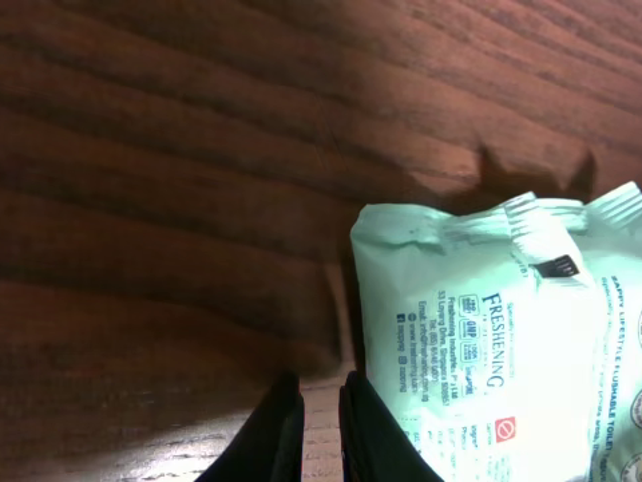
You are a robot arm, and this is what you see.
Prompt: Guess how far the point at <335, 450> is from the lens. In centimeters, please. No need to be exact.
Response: It's 11 centimeters away.

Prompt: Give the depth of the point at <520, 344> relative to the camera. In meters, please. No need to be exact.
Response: Estimated at 0.10 meters.

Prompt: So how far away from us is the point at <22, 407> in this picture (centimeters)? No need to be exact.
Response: I'd say 8 centimeters.

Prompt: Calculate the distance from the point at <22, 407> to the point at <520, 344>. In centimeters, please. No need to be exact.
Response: ~10 centimeters

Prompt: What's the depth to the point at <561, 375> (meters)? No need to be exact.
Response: Estimated at 0.10 meters.

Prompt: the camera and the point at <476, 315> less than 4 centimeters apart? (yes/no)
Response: no

